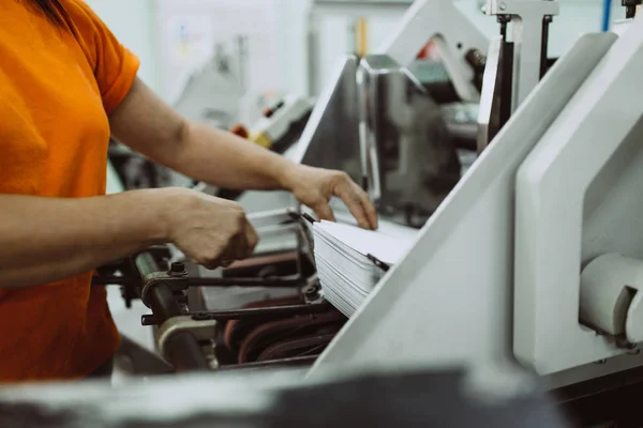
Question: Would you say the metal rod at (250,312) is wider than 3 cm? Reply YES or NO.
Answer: NO

